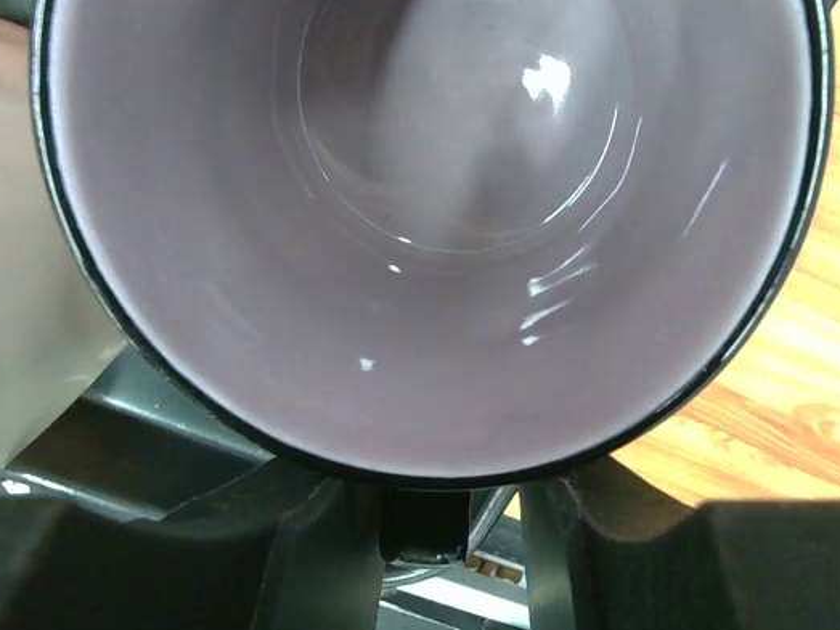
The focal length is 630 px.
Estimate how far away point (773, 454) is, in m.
0.195
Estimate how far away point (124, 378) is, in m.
0.180
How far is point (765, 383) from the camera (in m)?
0.184
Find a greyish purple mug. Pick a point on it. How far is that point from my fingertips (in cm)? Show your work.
Where the fingertips would meet: pixel (456, 398), depth ≈ 14.9 cm
Greyish purple mug: pixel (444, 206), depth ≈ 12.5 cm
Forward = object depth − fingertip depth = 12.5 − 14.9 = -2.4 cm
Right of the fingertips ≈ -0.1 cm
Down from the fingertips ≈ -4.1 cm
Total distance = √(forward² + right² + down²) = √((-2.4)² + (-0.1)² + (-4.1)²) = 4.8 cm
